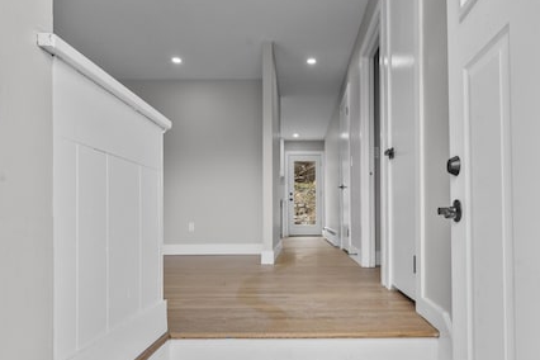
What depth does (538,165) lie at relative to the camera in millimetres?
677

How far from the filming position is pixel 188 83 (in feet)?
17.9

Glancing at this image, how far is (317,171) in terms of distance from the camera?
10364 millimetres

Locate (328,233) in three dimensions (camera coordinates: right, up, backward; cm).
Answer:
(129, -117, -831)

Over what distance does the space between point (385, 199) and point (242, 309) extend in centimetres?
123

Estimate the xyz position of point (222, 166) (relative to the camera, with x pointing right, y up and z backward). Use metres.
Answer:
(-0.61, 0.16, -5.31)

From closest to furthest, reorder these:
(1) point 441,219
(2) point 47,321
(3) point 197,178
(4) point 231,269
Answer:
1. (2) point 47,321
2. (1) point 441,219
3. (4) point 231,269
4. (3) point 197,178

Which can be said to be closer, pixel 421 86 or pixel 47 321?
pixel 47 321

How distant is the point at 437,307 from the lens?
1.50 m

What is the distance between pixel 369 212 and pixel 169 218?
2.79 m

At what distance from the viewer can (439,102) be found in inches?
62.6

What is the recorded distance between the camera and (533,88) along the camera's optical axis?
0.70m

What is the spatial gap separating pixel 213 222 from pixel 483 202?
4.55 m

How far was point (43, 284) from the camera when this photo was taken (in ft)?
2.77

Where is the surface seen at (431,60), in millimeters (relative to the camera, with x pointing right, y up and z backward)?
(707, 517, -1695)

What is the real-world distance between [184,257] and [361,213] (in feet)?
7.51

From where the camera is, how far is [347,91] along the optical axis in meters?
4.88

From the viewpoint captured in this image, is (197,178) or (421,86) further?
(197,178)

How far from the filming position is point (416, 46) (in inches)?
73.9

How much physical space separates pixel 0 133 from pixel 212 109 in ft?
15.5

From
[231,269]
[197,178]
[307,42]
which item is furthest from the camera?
[197,178]

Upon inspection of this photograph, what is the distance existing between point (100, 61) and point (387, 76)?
3699 millimetres

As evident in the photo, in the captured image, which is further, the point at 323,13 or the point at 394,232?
the point at 323,13
